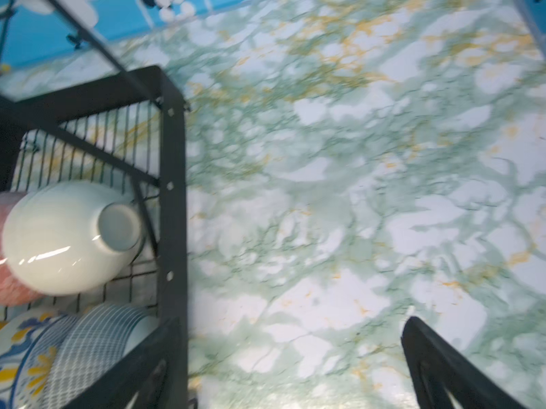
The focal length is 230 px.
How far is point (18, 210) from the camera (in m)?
0.204
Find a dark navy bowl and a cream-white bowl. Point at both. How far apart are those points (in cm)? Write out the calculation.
Dark navy bowl: at (95, 340), depth ≈ 18.5 cm
Cream-white bowl: at (58, 236), depth ≈ 20.6 cm
Difference in the image plane ≈ 9.1 cm
Depth difference = 20.6 - 18.5 = 2.1 cm
Straight-line distance = √(difference in the image plane² + depth difference²) = √(9.1² + 2.1²) = 9.3 cm
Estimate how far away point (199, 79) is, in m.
0.372
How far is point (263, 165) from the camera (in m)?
0.317
